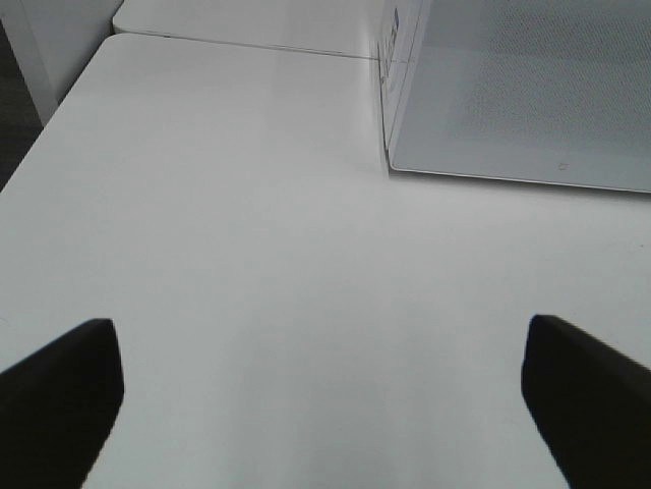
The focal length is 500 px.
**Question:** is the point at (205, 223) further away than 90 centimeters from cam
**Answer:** No.

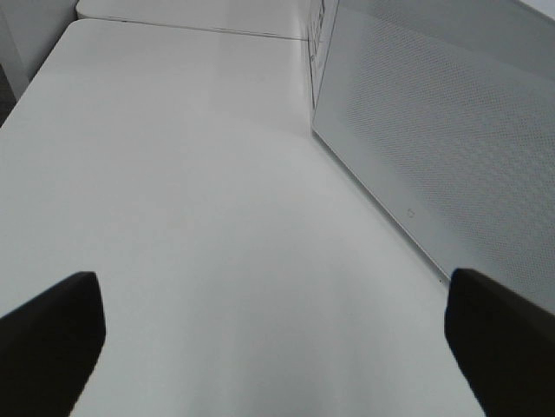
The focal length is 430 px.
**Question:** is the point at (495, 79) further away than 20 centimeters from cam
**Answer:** Yes.

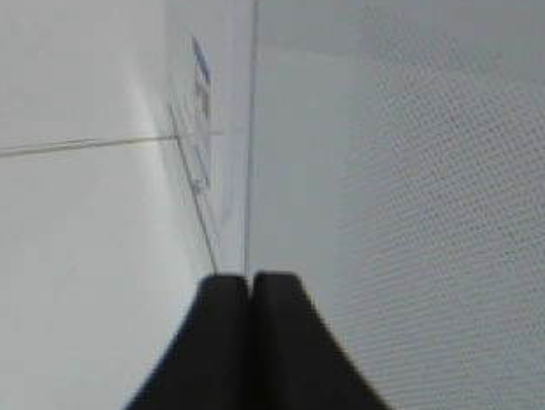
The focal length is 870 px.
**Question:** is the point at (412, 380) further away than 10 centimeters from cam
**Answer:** Yes.

